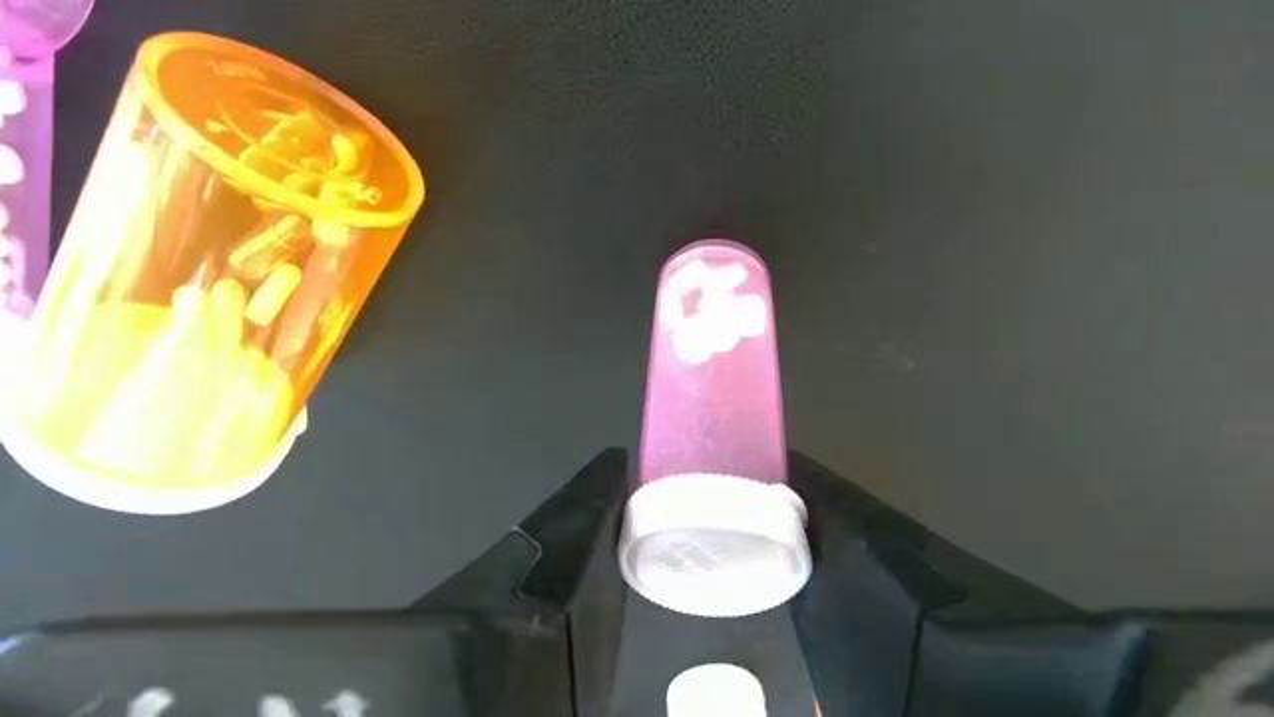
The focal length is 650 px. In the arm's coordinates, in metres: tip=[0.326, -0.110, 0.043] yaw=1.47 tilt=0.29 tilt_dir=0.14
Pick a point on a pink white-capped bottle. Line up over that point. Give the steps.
Pink white-capped bottle: pixel (713, 546)
Going straight down, the gripper lands at: (702, 476)
Offset right in the image ≈ -0.003 m
Offset up in the image ≈ 0.015 m (measured parallel to the ground, though from here the point appears below the landing spot)
Image right, in the arm's axes = (cos(yaw), sin(yaw)) = (cos(1.47), sin(1.47)) = (0.101, 0.995)
Image up, in the arm's axes = (-sin(yaw), cos(yaw)) = (-0.995, 0.101)
Move = offset right · image right + offset up · image up = -0.003 · (0.101, 0.995) + 0.015 · (-0.995, 0.101) = (-0.015, -0.001) m
Goal = tip + move = (0.326, -0.110) + (-0.015, -0.001) = (0.311, -0.111) m
Distance to move = √((-0.015)² + (-0.001)²) = 0.015 m
Lined up before the move (within 0.02 m)? 0.015 < 0.02, so yes
